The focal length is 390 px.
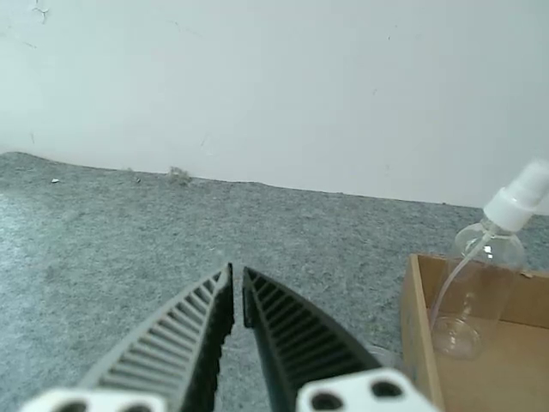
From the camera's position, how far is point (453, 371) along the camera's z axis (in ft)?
0.88

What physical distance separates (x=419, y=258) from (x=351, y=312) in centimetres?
6.9

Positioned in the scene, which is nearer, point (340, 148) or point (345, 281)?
point (345, 281)

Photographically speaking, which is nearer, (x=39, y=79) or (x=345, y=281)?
(x=345, y=281)

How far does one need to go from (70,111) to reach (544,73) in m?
0.54

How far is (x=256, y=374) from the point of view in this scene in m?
0.26

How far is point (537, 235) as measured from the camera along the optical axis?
426 millimetres

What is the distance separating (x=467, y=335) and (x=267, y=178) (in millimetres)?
290

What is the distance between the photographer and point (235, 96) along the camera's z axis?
1.473ft

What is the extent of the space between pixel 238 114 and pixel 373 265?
0.23m

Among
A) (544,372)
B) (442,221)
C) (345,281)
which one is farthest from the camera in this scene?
(442,221)

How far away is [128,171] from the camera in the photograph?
0.52 meters

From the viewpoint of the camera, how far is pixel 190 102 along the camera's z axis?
1.512 feet

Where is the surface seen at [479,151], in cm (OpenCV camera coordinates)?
(23.5, -6.4, 44.2)

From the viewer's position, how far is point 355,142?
457mm

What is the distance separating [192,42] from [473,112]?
1.034 feet

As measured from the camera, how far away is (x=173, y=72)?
0.45 m

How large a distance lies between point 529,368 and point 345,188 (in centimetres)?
27.2

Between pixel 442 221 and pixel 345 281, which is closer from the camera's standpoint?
pixel 345 281

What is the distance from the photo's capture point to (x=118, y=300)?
1.034ft

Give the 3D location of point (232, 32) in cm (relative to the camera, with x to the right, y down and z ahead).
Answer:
(-4.3, -18.8, 41.4)

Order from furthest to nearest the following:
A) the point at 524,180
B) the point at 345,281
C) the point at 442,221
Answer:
the point at 442,221
the point at 345,281
the point at 524,180

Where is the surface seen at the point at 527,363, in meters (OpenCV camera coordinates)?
(0.182, 0.111, 0.276)
